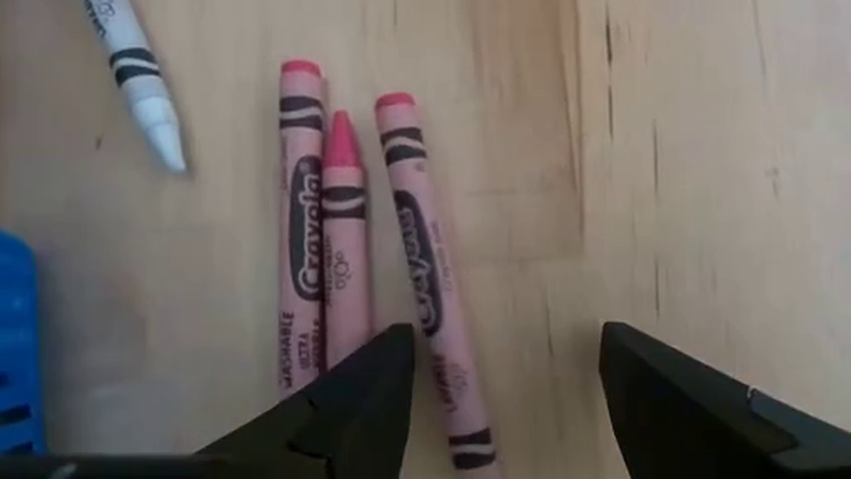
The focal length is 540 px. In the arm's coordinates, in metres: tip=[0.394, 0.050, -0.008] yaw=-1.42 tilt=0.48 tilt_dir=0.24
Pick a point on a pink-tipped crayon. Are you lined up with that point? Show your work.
Pink-tipped crayon: pixel (349, 306)
Going straight down, the gripper lands at: (513, 341)
Offset right in the picture ≈ -0.031 m
Offset up in the picture ≈ 0.007 m
Picture right, in the arm's axes = (cos(yaw), sin(yaw)) = (cos(-1.42), sin(-1.42)) = (0.150, -0.989)
Picture up, in the arm's axes = (-sin(yaw), cos(yaw)) = (0.989, 0.150)
Move = offset right · picture right + offset up · picture up = -0.031 · (0.150, -0.989) + 0.007 · (0.989, 0.150) = (0.002, 0.032) m
Goal = tip + move = (0.394, 0.050) + (0.002, 0.032) = (0.396, 0.082) m
Distance to move = √(0.002² + 0.032²) = 0.032 m
Lined up (within 0.02 m)? 0.032 ≥ 0.02, so no
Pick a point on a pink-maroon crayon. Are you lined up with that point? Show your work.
Pink-maroon crayon: pixel (441, 312)
Going straight down, the gripper lands at: (513, 341)
Offset right in the picture ≈ -0.013 m
Offset up in the picture ≈ 0.005 m
Picture right, in the arm's axes = (cos(yaw), sin(yaw)) = (cos(-1.42), sin(-1.42)) = (0.150, -0.989)
Picture up, in the arm's axes = (-sin(yaw), cos(yaw)) = (0.989, 0.150)
Move = offset right · picture right + offset up · picture up = -0.013 · (0.150, -0.989) + 0.005 · (0.989, 0.150) = (0.003, 0.014) m
Goal = tip + move = (0.394, 0.050) + (0.003, 0.014) = (0.397, 0.064) m
Distance to move = √(0.003² + 0.014²) = 0.014 m
Lined up (within 0.02 m)? 0.014 < 0.02, so yes
